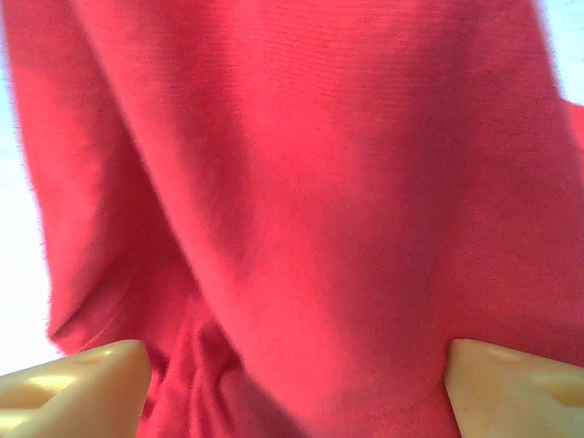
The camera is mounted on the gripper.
[request] If I'm looking through this camera, how far away is the surface at (526, 379)?
Options: 0.068m | 0.096m | 0.048m | 0.034m
[reply] 0.068m
[request] What distance is the surface at (561, 370) from the camera at?
Options: 0.044m | 0.071m
[reply] 0.071m
[request] If I drew a straight line from the surface at (526, 379) to the surface at (471, 406), how long would it be?
Options: 0.018m | 0.040m
[reply] 0.018m
[request] Estimate how far the surface at (131, 401) lies from the surface at (514, 359) in the physical scene.
Options: 0.286m | 0.086m | 0.157m
[reply] 0.086m
[request] Tell me the distance between the surface at (439, 361) and the surface at (561, 370).
Options: 0.016m | 0.027m
[reply] 0.027m
[request] Who is nearer to the camera, the surface at (21, 428) or the surface at (439, 361)?
Options: the surface at (439, 361) | the surface at (21, 428)
[reply] the surface at (21, 428)
[request] Say the depth of the surface at (471, 406).
Options: 0.017m | 0.048m | 0.028m | 0.081m
[reply] 0.081m
[request] How far is the surface at (514, 359) from where the picture was taken?
Options: 0.051m | 0.076m
[reply] 0.076m
